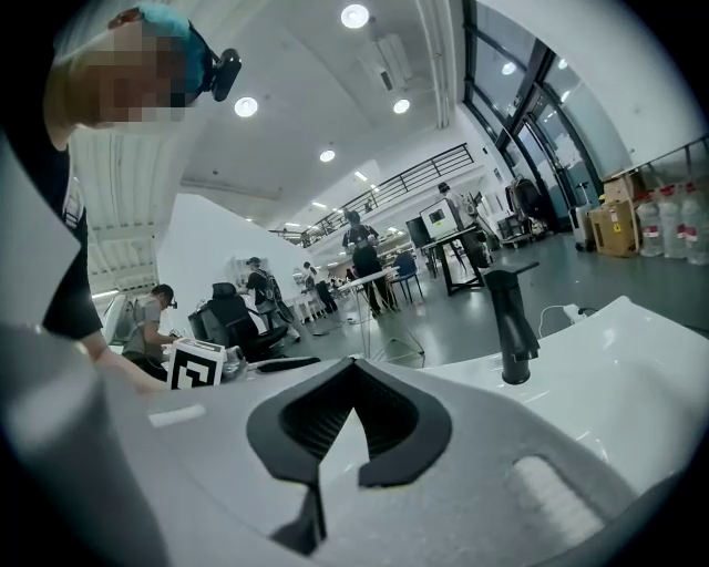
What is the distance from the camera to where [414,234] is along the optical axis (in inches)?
96.09

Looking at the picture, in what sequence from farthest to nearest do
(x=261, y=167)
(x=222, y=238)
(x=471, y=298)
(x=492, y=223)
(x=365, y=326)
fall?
1. (x=261, y=167)
2. (x=492, y=223)
3. (x=222, y=238)
4. (x=365, y=326)
5. (x=471, y=298)

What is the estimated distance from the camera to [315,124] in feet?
12.974

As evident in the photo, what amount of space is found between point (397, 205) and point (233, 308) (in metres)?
5.408

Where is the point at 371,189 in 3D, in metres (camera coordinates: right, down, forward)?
(0.607, -3.349, 5.903)

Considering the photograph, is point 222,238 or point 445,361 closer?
point 445,361

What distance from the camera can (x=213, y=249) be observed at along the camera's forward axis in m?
2.542

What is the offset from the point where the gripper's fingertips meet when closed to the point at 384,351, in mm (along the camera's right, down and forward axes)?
(261, 583, 1266)

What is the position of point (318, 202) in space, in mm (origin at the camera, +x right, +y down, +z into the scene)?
(-1743, -3587, 7391)

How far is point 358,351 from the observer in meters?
1.567

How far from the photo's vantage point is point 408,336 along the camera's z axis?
1.484m

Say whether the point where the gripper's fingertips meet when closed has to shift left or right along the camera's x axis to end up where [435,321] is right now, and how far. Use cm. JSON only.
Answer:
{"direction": "right", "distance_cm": 79.0}

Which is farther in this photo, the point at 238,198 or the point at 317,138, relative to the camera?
the point at 238,198

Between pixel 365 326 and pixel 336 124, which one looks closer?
pixel 365 326

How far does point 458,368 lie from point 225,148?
6.334 meters

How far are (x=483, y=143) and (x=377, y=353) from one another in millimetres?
5515

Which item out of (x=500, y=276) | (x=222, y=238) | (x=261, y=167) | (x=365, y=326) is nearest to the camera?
(x=500, y=276)

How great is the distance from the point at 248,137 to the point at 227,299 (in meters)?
4.861

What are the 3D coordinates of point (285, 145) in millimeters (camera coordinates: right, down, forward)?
(-2239, -4232, 4290)

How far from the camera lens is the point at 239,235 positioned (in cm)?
329.3

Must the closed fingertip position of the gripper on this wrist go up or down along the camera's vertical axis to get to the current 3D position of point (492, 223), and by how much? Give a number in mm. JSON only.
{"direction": "up", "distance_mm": 1667}

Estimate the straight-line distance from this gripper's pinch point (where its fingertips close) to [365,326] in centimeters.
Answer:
222.9

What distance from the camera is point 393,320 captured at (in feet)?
6.635

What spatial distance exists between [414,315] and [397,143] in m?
6.274

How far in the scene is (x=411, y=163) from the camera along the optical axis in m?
4.962

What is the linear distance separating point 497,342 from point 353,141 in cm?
681.0

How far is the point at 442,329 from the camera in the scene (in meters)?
1.323
